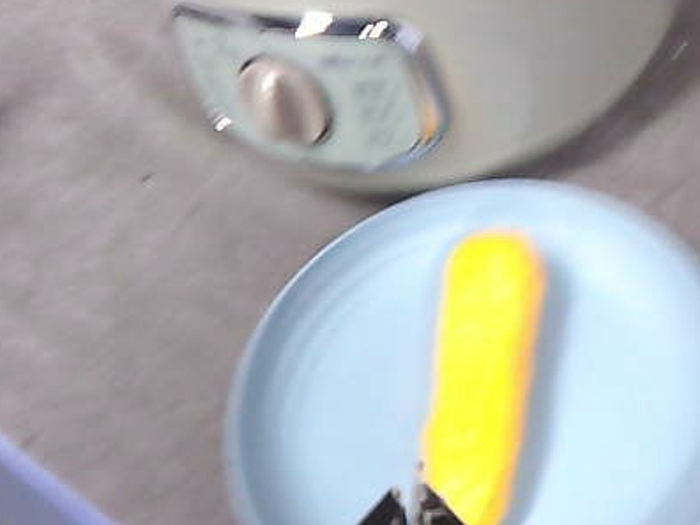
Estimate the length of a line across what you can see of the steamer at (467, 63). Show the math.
Actual span ≈ 20.4 cm
Edges: (184, 63), (646, 63)
Span in the image = 646 - 184 = 462 px
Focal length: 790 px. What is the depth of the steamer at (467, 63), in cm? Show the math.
Distance from the camera = focal length × actual span / span in the image = 790 × 20.4 / 462 = 34.9 cm
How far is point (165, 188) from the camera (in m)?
0.437
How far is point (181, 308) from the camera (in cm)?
39.4
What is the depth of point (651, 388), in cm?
31.7
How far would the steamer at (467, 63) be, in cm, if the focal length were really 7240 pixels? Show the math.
Distance from the camera = focal length × actual span / span in the image = 7240 × 20.4 / 462 = 319.7 cm
